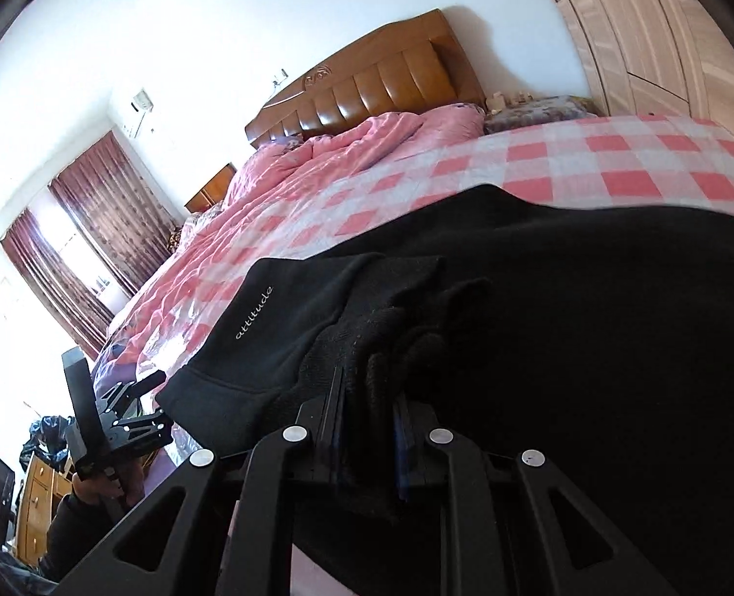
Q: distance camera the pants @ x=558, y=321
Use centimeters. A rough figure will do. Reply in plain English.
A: 14 cm from the camera.
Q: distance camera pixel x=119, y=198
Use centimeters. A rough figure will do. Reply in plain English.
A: 275 cm from the camera.
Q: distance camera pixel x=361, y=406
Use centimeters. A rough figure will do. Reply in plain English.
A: 10 cm from the camera.
